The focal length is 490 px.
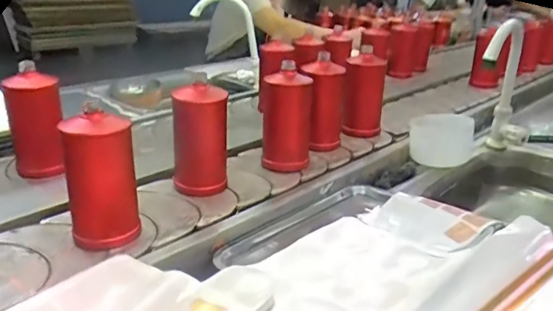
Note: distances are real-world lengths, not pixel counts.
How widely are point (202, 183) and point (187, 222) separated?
4.03 inches

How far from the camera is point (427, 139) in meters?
1.121

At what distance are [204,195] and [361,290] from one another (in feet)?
1.070

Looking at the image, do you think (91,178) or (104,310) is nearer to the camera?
(104,310)

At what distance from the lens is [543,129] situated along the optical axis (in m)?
2.084

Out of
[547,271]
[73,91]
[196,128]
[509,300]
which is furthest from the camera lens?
[73,91]

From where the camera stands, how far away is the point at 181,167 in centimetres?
79.1

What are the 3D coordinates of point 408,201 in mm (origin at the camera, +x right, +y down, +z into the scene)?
(217, 75, 806)

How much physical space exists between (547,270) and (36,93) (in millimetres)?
821

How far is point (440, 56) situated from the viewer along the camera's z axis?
7.916 ft

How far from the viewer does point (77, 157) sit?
61.2 cm

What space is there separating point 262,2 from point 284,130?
1120 millimetres

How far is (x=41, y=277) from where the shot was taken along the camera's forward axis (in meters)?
0.594

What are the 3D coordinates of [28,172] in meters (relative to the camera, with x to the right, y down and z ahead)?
(-0.430, 0.029, 0.854)

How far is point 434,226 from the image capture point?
73.9 centimetres

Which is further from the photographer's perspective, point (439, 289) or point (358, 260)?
point (358, 260)

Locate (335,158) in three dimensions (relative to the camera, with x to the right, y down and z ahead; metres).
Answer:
(0.114, 0.006, 0.948)

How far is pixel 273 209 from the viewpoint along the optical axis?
0.754 meters

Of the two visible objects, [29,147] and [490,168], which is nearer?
[29,147]

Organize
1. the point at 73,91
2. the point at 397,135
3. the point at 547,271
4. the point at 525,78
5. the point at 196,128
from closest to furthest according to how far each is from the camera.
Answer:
the point at 547,271
the point at 196,128
the point at 397,135
the point at 73,91
the point at 525,78

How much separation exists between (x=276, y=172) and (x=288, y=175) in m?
0.031

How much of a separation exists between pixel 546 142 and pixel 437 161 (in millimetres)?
246

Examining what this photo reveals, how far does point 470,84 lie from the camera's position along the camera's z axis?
6.391 feet
